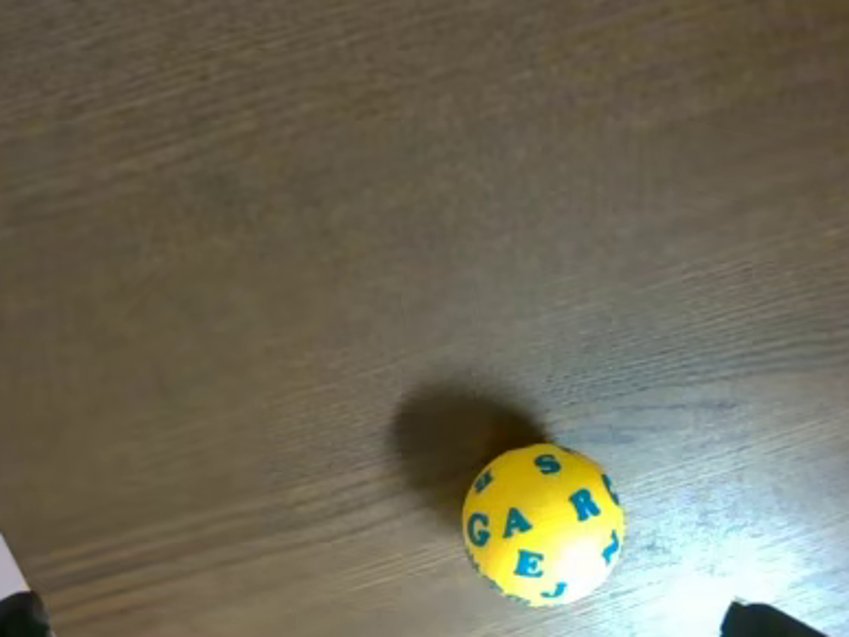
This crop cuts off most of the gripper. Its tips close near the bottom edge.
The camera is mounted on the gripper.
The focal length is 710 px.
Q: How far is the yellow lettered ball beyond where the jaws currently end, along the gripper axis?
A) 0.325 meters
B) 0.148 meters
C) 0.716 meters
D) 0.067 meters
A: B
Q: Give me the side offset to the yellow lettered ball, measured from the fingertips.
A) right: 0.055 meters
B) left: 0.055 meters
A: A
